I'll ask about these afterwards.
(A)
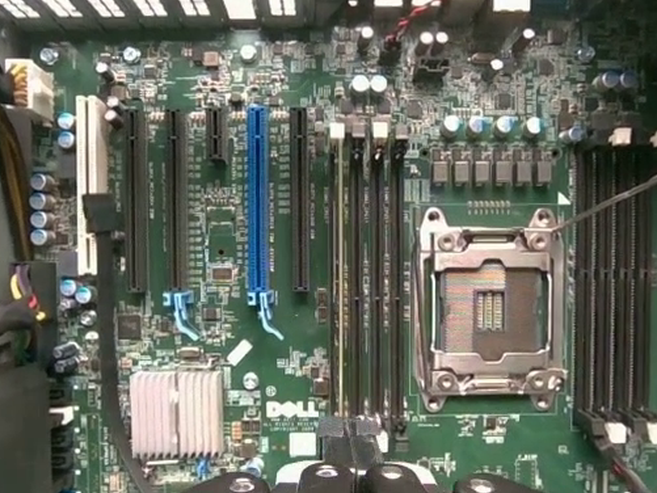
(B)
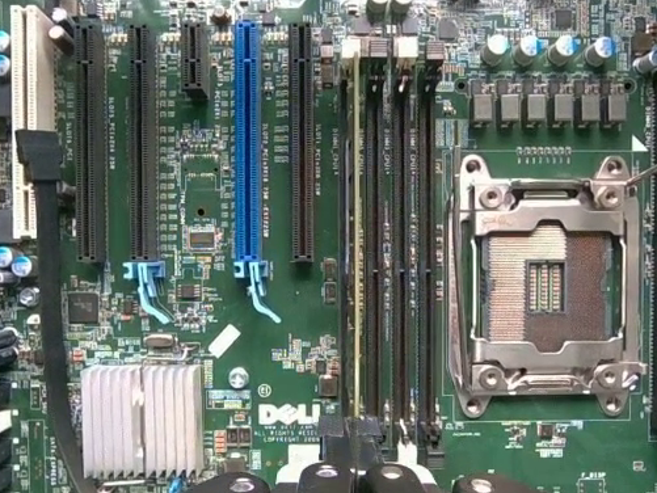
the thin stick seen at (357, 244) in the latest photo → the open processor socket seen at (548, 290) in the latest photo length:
7.8 cm.
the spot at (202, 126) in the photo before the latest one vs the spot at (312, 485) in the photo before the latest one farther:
The spot at (202, 126) in the photo before the latest one.
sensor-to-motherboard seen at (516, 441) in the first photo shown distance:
26.1 cm.
